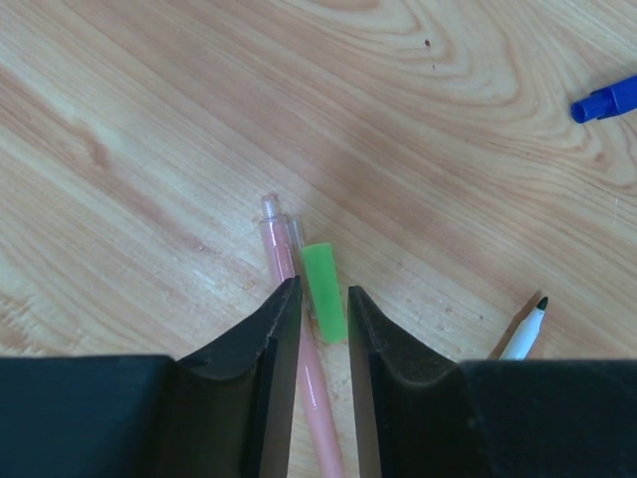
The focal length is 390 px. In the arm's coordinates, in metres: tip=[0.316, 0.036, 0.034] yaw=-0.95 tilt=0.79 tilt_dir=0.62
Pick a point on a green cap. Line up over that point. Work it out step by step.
Green cap: pixel (322, 292)
Spot straight below the gripper: (323, 285)
Gap right in the image ≈ 0.000 m
Gap up in the image ≈ -0.002 m
Image right, in the arm's axes = (cos(yaw), sin(yaw)) = (cos(-0.95), sin(-0.95)) = (0.582, -0.813)
Image up, in the arm's axes = (-sin(yaw), cos(yaw)) = (0.813, 0.582)
Move = gap right * image right + gap up * image up = 0.000 * (0.582, -0.813) + (-0.002) * (0.813, 0.582) = (-0.002, -0.001) m
Target = tip + move = (0.316, 0.036) + (-0.002, -0.001) = (0.314, 0.035) m
Distance to move = sqrt((-0.002)^2 + (-0.001)^2) = 0.002 m
Lined up before moving (within 0.02 m)? 0.002 < 0.02, so yes
